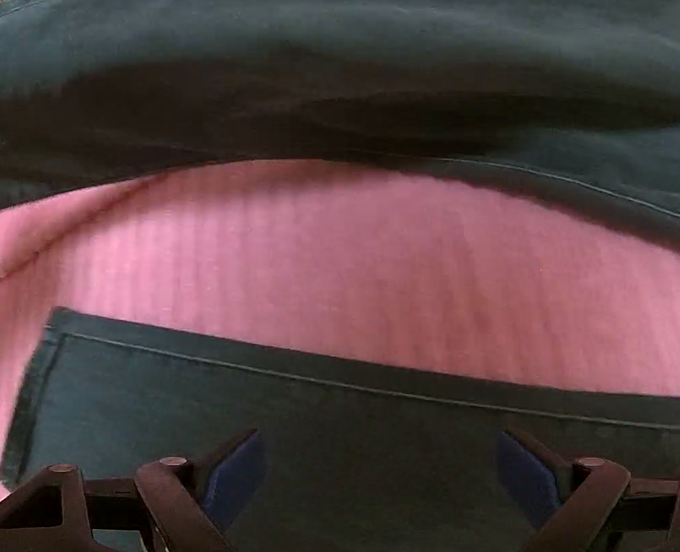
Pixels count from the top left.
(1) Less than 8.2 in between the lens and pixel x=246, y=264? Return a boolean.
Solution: false
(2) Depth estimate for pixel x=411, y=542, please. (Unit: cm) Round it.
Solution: around 20 cm
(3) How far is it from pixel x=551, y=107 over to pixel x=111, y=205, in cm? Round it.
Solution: around 30 cm
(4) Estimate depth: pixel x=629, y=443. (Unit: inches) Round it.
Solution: around 8 in
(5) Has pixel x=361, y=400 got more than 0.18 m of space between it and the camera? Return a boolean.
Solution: true
